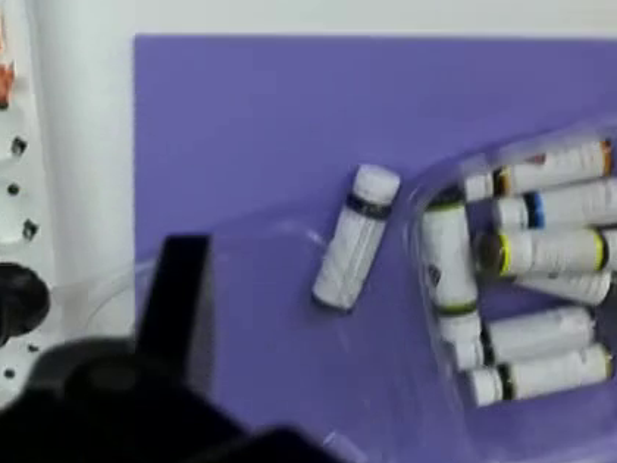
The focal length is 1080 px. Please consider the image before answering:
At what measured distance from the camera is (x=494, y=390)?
22.80 inches

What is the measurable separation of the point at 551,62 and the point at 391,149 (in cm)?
9.3

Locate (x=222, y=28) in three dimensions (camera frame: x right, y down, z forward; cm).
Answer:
(-4.2, -9.9, 51.9)

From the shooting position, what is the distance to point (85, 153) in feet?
1.75

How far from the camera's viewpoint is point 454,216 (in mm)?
535

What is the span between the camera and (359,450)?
619 mm

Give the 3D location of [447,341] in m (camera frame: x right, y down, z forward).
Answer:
(0.072, 0.057, 0.564)

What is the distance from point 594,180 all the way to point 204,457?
0.48m

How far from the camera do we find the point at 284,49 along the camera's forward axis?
526mm

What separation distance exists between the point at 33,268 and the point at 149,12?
0.438 ft

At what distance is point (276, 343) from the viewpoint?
23.07 inches

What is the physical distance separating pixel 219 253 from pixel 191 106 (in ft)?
0.27

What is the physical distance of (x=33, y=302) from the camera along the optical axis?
50.8cm

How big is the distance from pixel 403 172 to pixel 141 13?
0.512 feet

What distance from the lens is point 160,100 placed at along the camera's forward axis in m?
0.53

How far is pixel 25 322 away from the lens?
0.51 m

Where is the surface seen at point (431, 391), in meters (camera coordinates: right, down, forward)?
(0.069, 0.089, 0.611)
